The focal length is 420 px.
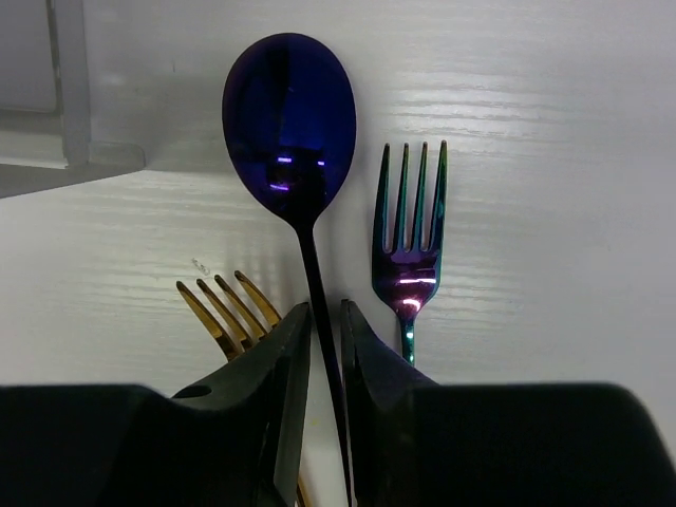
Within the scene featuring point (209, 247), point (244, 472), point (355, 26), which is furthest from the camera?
point (209, 247)

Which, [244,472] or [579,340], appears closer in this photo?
[244,472]

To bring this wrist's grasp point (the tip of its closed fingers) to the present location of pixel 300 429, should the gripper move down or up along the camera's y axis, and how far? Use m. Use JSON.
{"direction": "down", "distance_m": 0.026}

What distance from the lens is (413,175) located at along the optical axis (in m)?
0.135

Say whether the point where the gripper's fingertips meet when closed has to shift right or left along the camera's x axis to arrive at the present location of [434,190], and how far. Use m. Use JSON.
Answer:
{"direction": "right", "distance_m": 0.036}

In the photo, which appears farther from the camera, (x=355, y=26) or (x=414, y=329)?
(x=414, y=329)

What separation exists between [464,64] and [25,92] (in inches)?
5.41

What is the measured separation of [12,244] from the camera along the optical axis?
0.145 metres

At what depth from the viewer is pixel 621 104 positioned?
0.425ft

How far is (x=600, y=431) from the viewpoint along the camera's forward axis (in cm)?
3.2

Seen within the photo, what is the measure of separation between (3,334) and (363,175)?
14.7cm

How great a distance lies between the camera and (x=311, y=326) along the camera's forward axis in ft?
0.479

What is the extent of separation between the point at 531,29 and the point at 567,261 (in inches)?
3.00

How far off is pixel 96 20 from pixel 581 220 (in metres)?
0.167

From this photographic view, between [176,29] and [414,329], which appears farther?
[414,329]

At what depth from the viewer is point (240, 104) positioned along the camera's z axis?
0.396 feet

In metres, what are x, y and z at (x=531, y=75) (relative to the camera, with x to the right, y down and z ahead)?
(0.059, -0.056, 0.128)

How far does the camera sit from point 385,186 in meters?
0.135

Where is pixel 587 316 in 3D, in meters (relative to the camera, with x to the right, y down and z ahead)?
(0.090, 0.022, 0.150)

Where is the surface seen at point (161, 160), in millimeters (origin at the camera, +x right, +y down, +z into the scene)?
(-59, -32, 136)

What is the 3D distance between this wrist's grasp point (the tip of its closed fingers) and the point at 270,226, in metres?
0.035

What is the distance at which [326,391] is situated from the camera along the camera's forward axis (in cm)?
16.0

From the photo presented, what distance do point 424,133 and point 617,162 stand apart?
0.064m

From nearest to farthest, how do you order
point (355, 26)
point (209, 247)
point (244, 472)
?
point (244, 472)
point (355, 26)
point (209, 247)

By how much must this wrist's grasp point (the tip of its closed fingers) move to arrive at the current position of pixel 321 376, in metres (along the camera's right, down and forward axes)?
(-0.002, 0.026, 0.009)

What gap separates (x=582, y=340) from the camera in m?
0.153

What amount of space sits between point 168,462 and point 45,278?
14.4 centimetres
